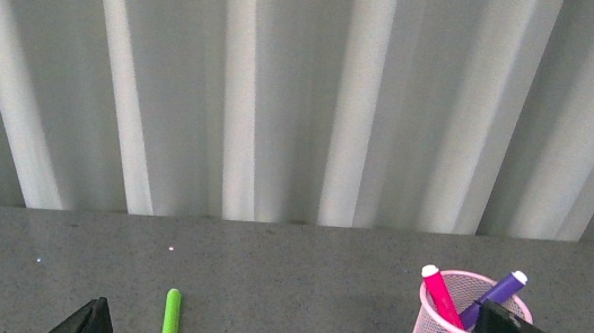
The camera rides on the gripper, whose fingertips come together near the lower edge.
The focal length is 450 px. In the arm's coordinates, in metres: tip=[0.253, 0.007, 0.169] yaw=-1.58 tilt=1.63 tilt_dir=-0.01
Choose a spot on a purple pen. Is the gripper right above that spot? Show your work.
Purple pen: pixel (514, 281)
Where the gripper would land: below the image
Gap right in the image ≈ 0.227 m
Gap up in the image ≈ 0.240 m
Image right, in the arm's axes = (cos(yaw), sin(yaw)) = (cos(-1.58), sin(-1.58)) = (-0.009, -1.000)
Image up, in the arm's axes = (-sin(yaw), cos(yaw)) = (1.000, -0.009)
Move = gap right × image right + gap up × image up = 0.227 × (-0.009, -1.000) + 0.240 × (1.000, -0.009) = (0.238, -0.229) m
Target = tip + move = (0.253, 0.007) + (0.238, -0.229) = (0.491, -0.222) m
Distance to move = √(0.238² + (-0.229)²) = 0.330 m
Lined up (within 0.02 m)? 0.330 ≥ 0.02, so no
